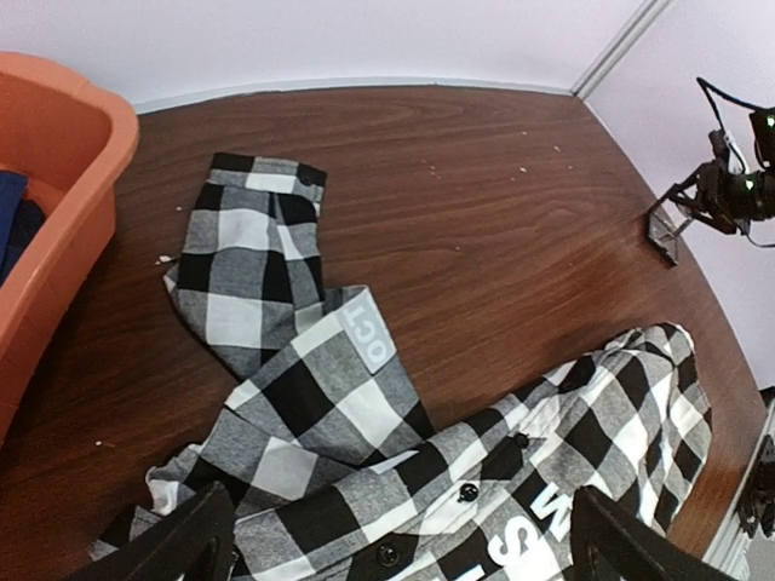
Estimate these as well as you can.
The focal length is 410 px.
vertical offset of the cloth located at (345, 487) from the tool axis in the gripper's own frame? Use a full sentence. The up/down move of the end effector in its own frame that lines it up with the cloth located at (345, 487) is 3.5 inches down.
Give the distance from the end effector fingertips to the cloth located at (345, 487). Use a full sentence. From the end effector fingertips to the cloth located at (345, 487) it is 4.9 inches.
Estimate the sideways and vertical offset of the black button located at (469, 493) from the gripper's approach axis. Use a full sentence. The alignment correction needed for the black button located at (469, 493) in gripper coordinates is 1.7 inches right and 4.8 inches down.
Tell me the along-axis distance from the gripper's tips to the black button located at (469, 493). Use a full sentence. In the gripper's forward direction, the gap from the tips to the black button located at (469, 493) measures 4.1 inches.
